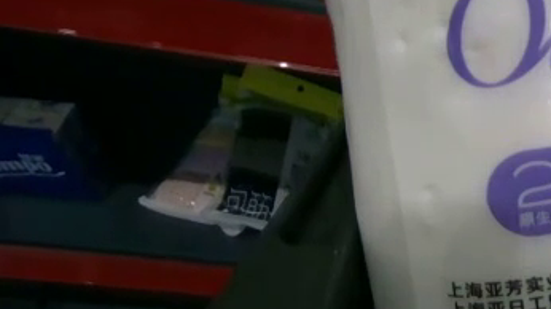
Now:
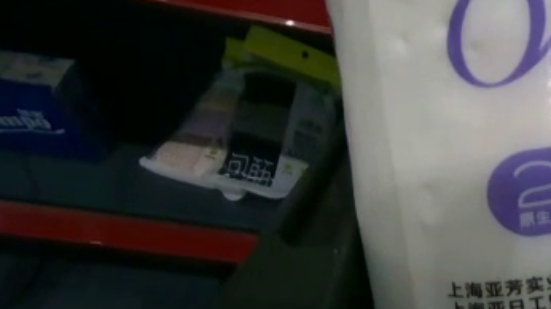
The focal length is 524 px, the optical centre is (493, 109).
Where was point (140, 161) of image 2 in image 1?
[140, 200]
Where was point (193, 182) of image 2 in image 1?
[192, 219]
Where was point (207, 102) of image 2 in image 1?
[205, 139]
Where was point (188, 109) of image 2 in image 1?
[186, 146]
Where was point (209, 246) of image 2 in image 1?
[209, 282]
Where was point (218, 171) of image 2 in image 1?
[217, 207]
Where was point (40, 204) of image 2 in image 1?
[41, 247]
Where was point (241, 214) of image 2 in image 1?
[239, 248]
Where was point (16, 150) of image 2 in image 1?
[17, 194]
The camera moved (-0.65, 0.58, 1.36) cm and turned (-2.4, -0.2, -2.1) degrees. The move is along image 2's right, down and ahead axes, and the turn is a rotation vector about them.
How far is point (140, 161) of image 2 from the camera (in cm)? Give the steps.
Match in image 1: (140, 200)
Lens distortion: small
With the camera's turn undone = (140, 200) rotated by (2.4, 0.2, 2.1) degrees = (142, 165)
Shift in y = 165 − 161 = 4 px, too small to triangulate
Depth by eye ≈ 62.6 cm
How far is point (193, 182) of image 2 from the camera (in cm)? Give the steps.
Match in image 1: (192, 219)
Lens distortion: small
With the camera's turn undone = (192, 219) rotated by (2.4, 0.2, 2.1) degrees = (193, 185)
Shift in y = 185 − 182 = 3 px, too small to triangulate
Depth by eye ≈ 62.6 cm
